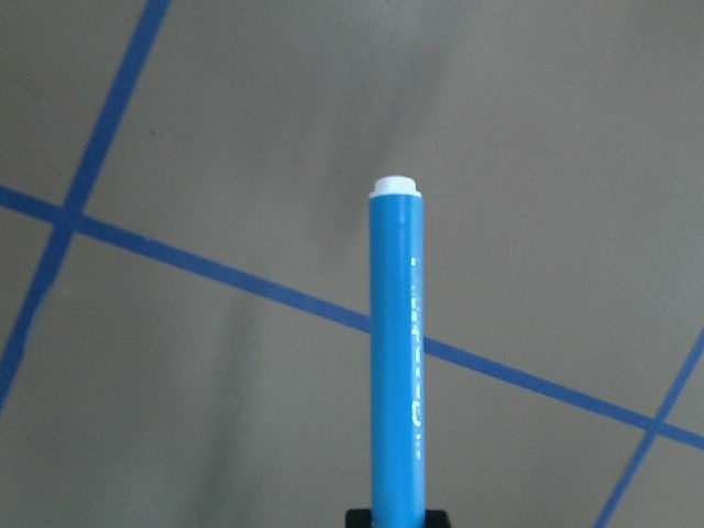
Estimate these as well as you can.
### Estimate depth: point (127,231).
~27.0 cm

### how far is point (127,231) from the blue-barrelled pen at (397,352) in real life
~19.7 cm

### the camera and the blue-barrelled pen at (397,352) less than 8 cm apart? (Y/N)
N

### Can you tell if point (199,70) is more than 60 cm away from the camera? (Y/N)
N

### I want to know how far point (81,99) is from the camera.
~24.8 cm

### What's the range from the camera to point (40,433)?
~28.8 cm

